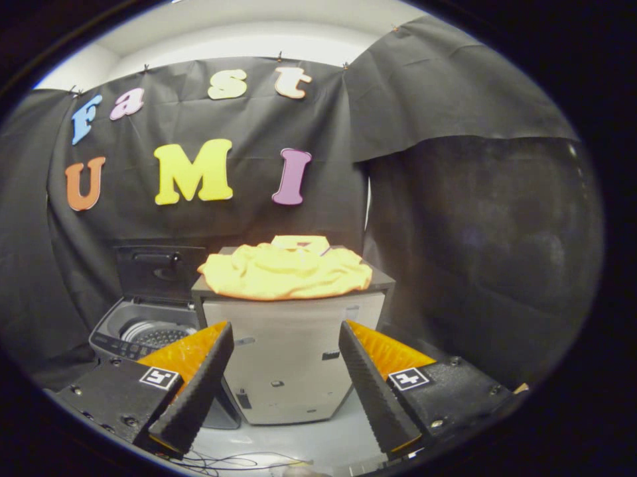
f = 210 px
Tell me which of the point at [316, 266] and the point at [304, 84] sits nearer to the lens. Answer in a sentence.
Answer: Between the point at [316, 266] and the point at [304, 84], the one closer to the camera is the point at [316, 266].
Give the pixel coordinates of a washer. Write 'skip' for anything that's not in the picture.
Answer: [145, 332]
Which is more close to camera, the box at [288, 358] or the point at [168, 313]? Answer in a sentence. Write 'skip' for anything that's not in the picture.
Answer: Looking at the box at [288, 358] and the point at [168, 313], what sits nearer the lens is the box at [288, 358].
